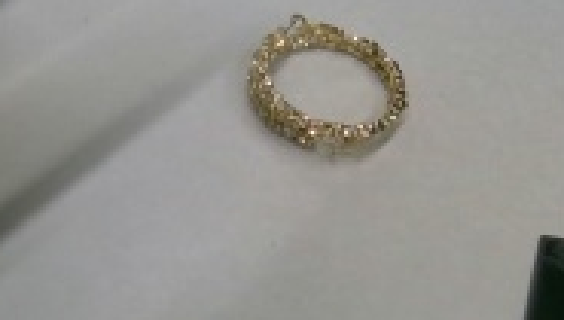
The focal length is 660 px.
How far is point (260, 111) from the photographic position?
185 mm

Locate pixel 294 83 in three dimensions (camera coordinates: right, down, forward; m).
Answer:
(0.003, -0.021, 0.196)

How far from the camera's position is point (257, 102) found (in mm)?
187

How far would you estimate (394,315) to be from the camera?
0.508 feet

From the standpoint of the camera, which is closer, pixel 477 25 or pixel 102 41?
pixel 102 41

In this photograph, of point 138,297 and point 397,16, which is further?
point 397,16

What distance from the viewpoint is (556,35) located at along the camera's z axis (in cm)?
22.5

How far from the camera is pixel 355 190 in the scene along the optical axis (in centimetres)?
17.5

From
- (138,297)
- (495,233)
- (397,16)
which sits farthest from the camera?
(397,16)

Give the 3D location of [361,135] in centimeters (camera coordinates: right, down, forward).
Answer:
(2.0, -0.6, 18.1)

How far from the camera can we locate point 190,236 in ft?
0.520

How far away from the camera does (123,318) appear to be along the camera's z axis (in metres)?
0.142

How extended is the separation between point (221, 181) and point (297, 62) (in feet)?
0.163

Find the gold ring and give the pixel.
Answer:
(327, 89)

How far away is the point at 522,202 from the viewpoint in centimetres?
18.2

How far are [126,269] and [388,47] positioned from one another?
0.354 feet

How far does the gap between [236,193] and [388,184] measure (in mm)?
40

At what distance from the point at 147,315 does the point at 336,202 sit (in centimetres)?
5.7
